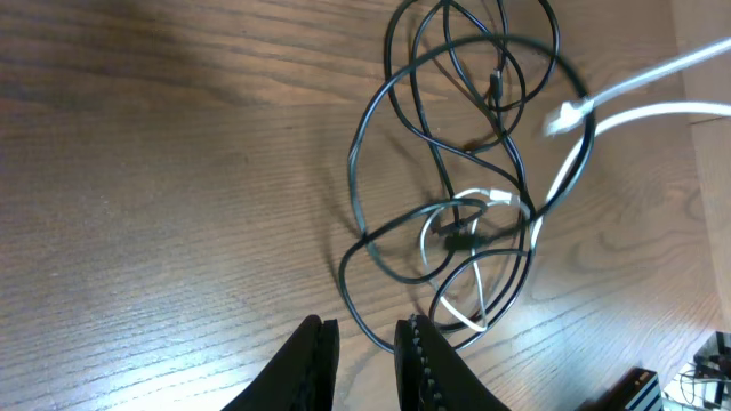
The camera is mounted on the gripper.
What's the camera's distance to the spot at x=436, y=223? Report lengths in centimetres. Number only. 33.0
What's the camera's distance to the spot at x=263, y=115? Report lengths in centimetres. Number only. 25.1
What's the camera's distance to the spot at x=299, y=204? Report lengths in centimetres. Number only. 26.1
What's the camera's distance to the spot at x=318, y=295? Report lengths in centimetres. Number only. 26.4
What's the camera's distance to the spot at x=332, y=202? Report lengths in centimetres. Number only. 27.6
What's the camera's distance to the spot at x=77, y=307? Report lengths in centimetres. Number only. 19.0
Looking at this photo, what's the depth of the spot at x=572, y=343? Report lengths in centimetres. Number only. 43.5
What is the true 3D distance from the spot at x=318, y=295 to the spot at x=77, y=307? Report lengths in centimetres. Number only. 13.7
